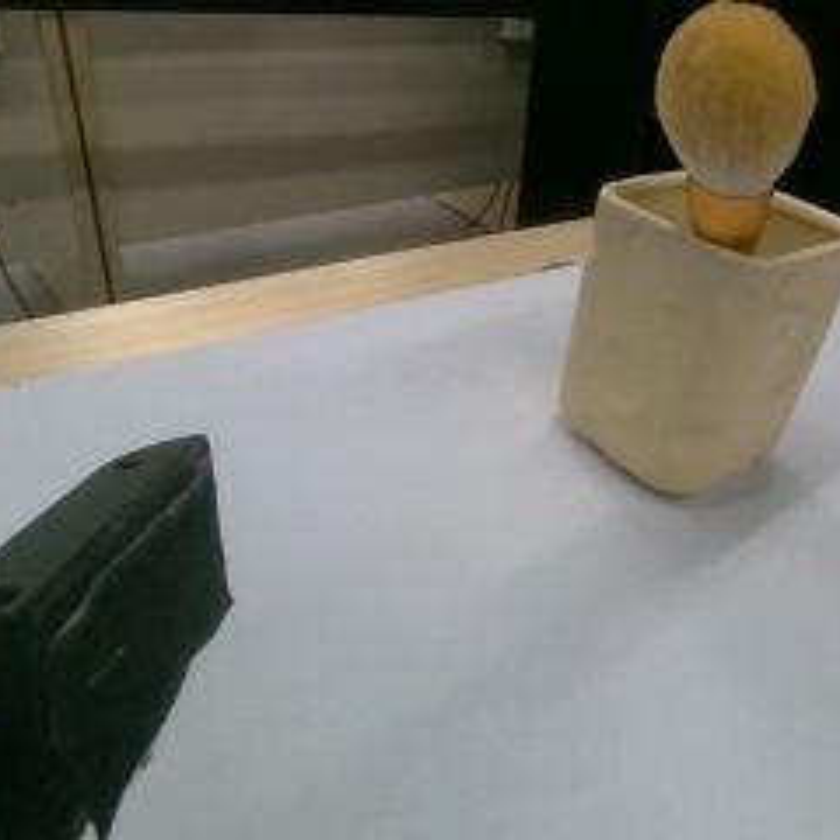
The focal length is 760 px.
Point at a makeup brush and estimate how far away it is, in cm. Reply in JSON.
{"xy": [736, 89], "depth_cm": 20.2}
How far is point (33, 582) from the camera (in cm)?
6.1
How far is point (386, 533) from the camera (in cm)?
28.0
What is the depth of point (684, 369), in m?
0.276
